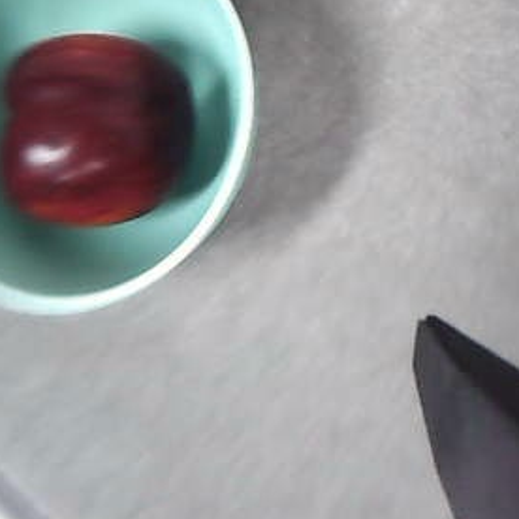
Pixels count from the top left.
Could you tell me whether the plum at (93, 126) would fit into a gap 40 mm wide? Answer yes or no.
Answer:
no
